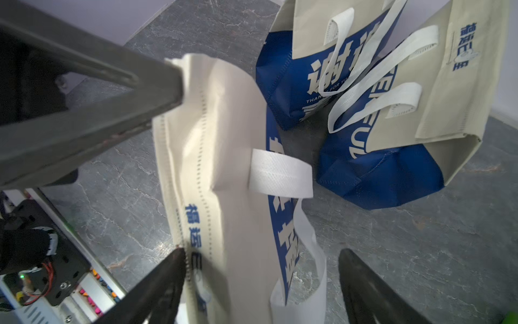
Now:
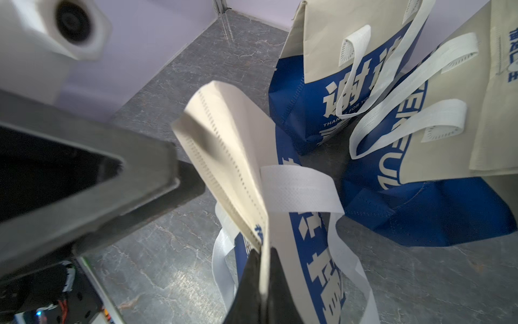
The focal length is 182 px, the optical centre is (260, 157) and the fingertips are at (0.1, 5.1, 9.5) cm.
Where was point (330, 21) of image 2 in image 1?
[319, 1]
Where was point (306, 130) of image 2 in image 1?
[290, 105]
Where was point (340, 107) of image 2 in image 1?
[322, 85]
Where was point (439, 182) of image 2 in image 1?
[397, 153]
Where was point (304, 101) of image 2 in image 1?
[290, 76]
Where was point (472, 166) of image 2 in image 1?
[417, 135]
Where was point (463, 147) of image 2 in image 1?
[414, 121]
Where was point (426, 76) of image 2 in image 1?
[396, 62]
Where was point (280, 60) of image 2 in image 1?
[269, 33]
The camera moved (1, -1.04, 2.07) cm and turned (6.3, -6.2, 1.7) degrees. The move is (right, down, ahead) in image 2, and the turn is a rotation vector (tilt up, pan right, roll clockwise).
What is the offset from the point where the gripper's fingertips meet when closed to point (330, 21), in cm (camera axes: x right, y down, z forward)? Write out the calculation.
Same point in image 1: (319, 1)
Lens distortion: small
With the camera's turn undone = (319, 1) rotated by (-6.3, 6.2, -1.7) degrees = (331, 26)
Parallax in y = 26 - 21 = 5 px, too small to triangulate
Depth: about 16.1 cm
Right of the camera: about 6.2 cm
Down from the camera: about -11.3 cm
Offset = (right, down, depth) - fingertips = (6.2, -11.3, 16.1) - (0.1, 5.1, 9.5) = (6.1, -16.4, 6.6) cm
Between the fingers? no
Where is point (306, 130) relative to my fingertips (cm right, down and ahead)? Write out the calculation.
Same point in image 1: (290, 105)
Lens distortion: small
With the camera's turn undone = (290, 105) rotated by (-6.3, 6.2, -1.7) degrees = (308, 124)
Parallax in y = 124 - 130 = -6 px, too small to triangulate
Depth: about 29.0 cm
Right of the camera: about 7.3 cm
Down from the camera: about -4.1 cm
Offset = (right, down, depth) - fingertips = (7.3, -4.1, 29.0) - (0.1, 5.1, 9.5) = (7.2, -9.2, 19.5) cm
Between the fingers? no
